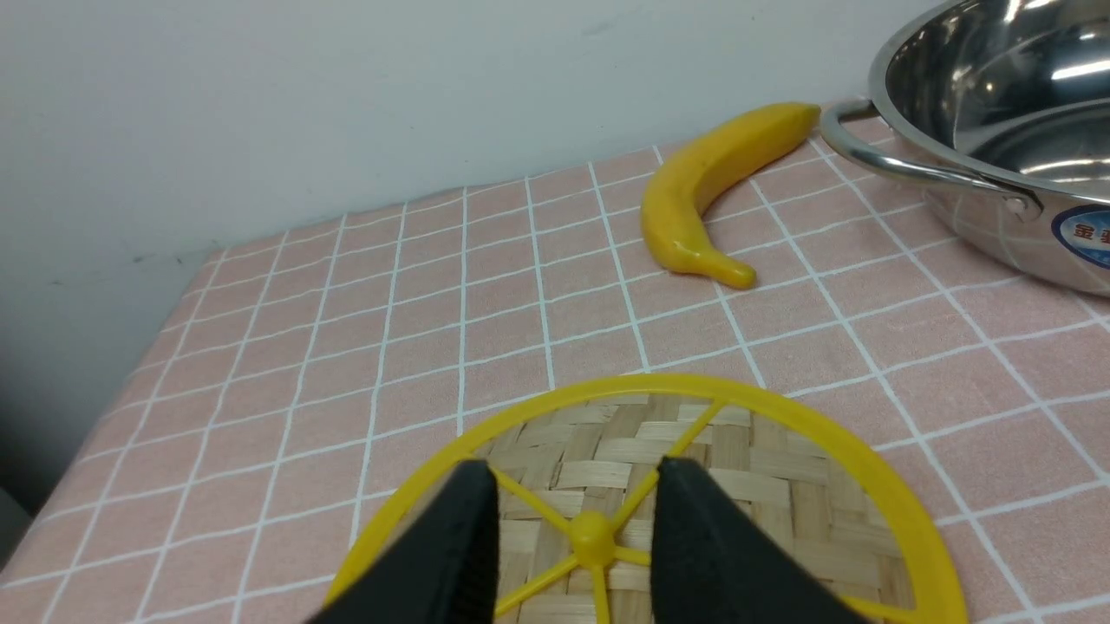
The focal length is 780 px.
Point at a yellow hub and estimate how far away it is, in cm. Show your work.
Position in the image: (591, 529)
Opposite edges: (587, 510), (596, 566)
Size in the image = sqrt((596 - 587)^2 + (566 - 510)^2) = 57 px
Actual size: about 1.8 cm
Depth = focal length * actual size / size in the image = 780 * 1.8 / 57 = 24.6 cm
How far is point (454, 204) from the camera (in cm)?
52.8
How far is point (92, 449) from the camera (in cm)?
39.7
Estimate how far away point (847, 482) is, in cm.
26.4
